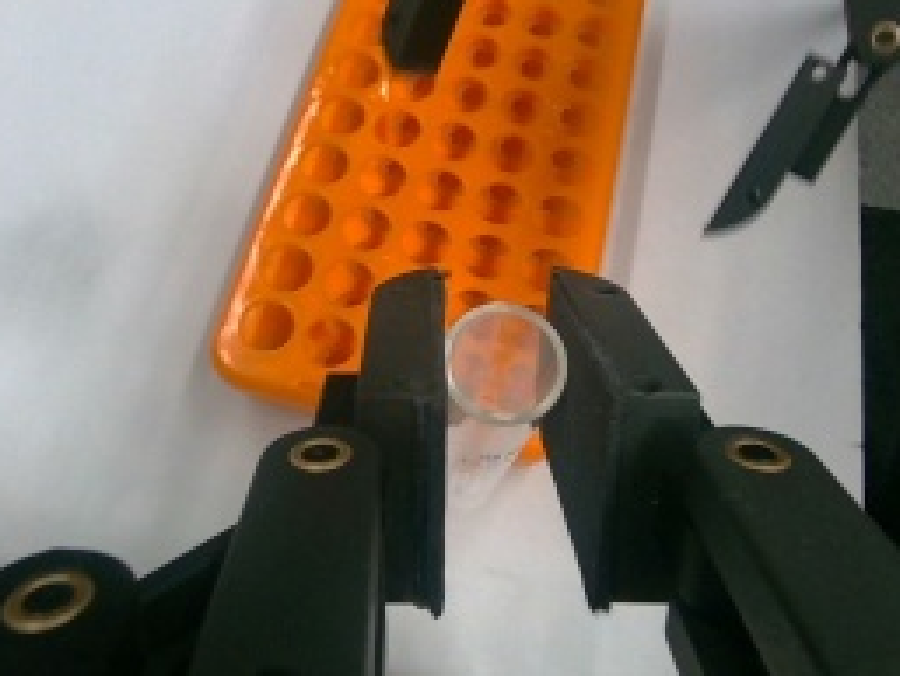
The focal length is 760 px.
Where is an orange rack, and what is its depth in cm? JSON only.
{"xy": [446, 169], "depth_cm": 28.7}
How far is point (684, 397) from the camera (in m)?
0.08
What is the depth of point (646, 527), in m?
0.08
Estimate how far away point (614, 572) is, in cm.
8.1
